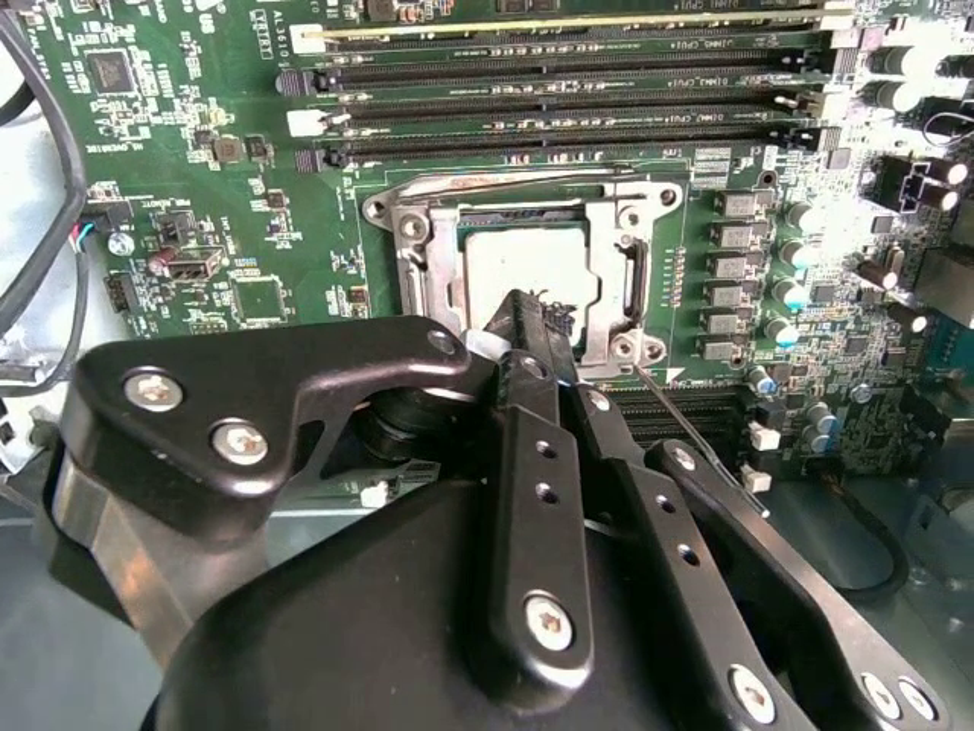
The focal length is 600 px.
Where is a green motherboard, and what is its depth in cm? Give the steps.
Pixel: (681, 171)
Edges: (98, 237), (950, 237)
Size in the image = 950 − 98 = 852 px
Actual size ≈ 28.6 cm
Depth = focal length × actual size ÷ size in the image = 600 × 28.6 ÷ 852 = 20.1 cm
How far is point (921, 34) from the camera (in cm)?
17.2
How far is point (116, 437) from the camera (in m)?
0.068
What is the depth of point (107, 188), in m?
0.192
